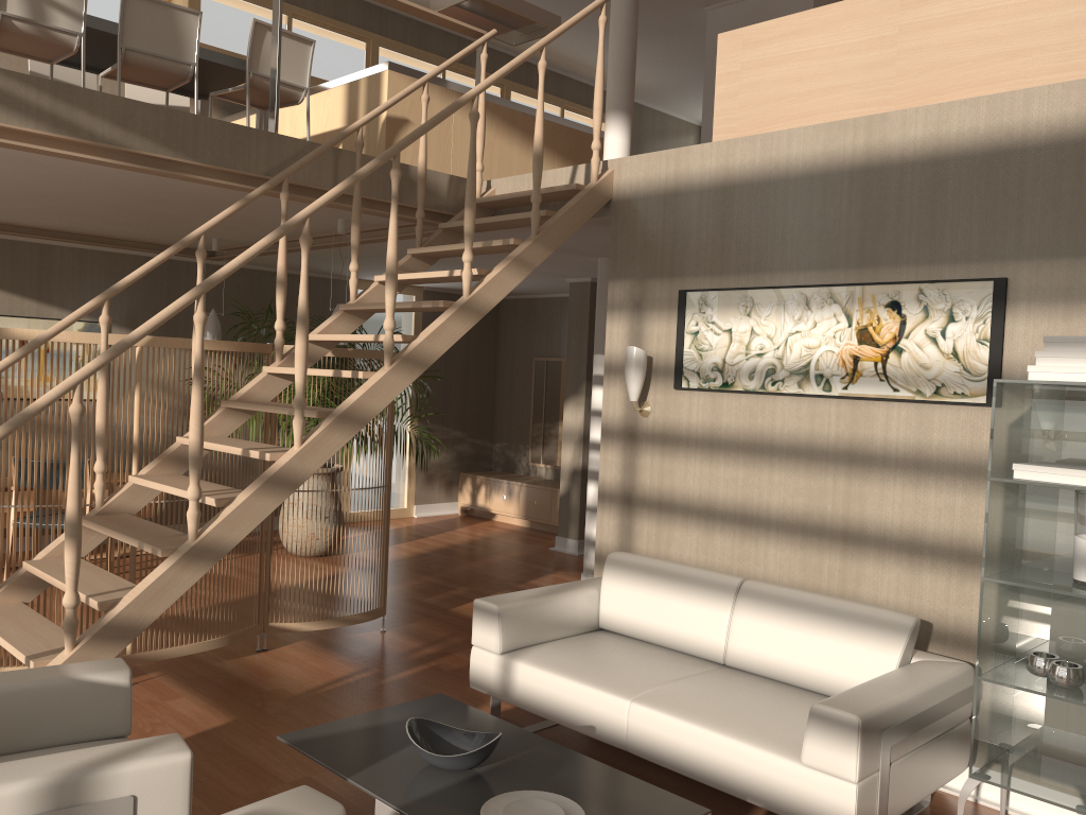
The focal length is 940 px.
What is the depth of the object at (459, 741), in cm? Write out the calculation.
Edge pixels: (405, 726), (497, 744)
Physical span ≈ 29.6 cm
Span in pixels = √((497 − 405)² + (744 − 726)²) = 94 px
Distance = focal length × physical span ÷ span in pixels = 940 × 29.6 ÷ 94 = 296.0 cm
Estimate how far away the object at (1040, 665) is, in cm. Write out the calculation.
Edge pixels: (1026, 656), (1050, 667)
Physical span ≈ 8.5 cm
Span in pixels = √((1050 − 1026)² + (667 − 656)²) = 26 px
Distance = focal length × physical span ÷ span in pixels = 940 × 8.5 ÷ 26 = 307.3 cm
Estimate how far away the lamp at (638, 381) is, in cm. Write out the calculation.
Edge pixels: (637, 346), (640, 416)
Physical span ≈ 34.9 cm
Span in pixels = √((640 − 637)² + (416 − 346)²) = 70 px
Distance = focal length × physical span ÷ span in pixels = 940 × 34.9 ÷ 70 = 468.7 cm
